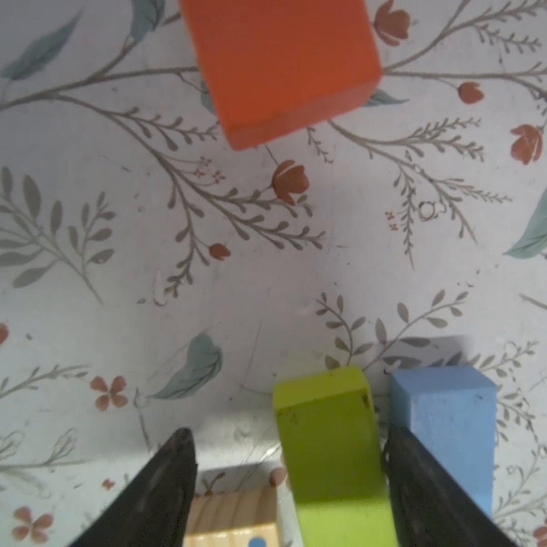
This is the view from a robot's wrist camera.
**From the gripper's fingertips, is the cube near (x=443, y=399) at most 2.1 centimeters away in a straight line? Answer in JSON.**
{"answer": false}

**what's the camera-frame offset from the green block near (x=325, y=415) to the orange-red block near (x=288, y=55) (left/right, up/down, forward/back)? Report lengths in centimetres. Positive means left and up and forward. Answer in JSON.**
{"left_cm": 1.0, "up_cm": 7.5, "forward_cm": -4.2}

